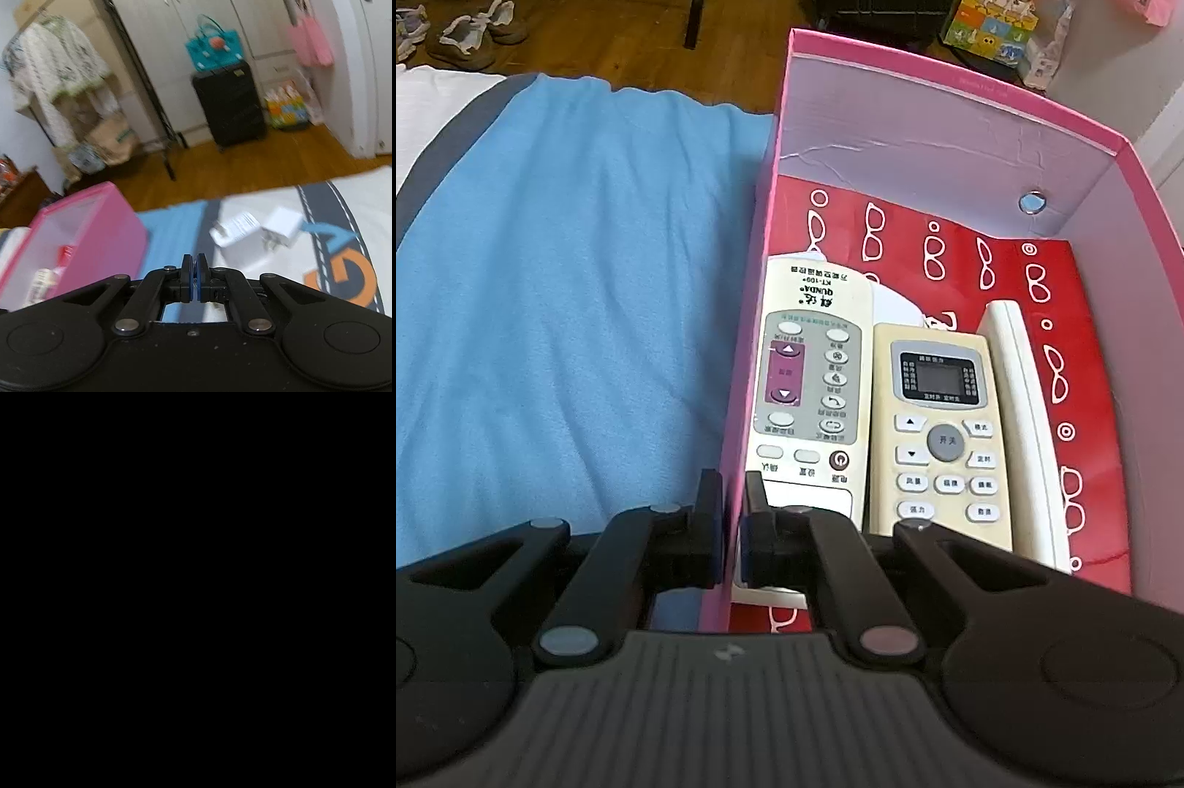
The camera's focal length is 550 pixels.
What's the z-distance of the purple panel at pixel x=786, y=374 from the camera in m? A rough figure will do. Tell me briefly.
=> Maybe 0.21 m.
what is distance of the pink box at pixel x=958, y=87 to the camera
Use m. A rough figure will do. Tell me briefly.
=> That's 0.24 m.
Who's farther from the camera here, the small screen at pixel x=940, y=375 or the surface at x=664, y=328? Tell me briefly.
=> The surface at x=664, y=328, it's more distant.
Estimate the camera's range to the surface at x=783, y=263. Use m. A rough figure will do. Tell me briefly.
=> 0.23 m or so.
